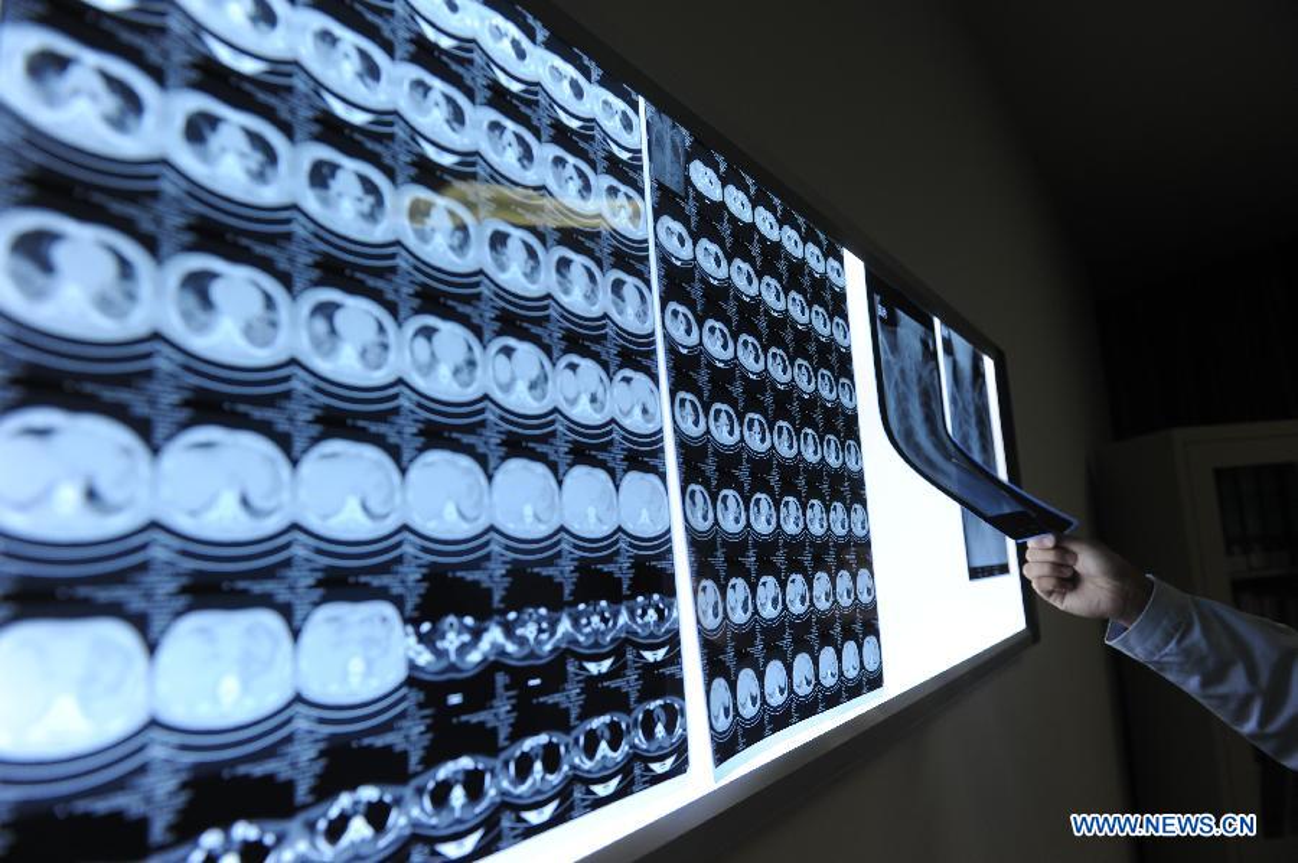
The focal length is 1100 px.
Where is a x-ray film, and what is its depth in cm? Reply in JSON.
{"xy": [763, 448], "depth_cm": 83.8}
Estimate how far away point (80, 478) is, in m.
0.461
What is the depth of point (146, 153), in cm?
48.5
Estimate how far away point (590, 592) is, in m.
0.645
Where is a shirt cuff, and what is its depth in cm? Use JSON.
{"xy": [1153, 624], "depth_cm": 111.0}
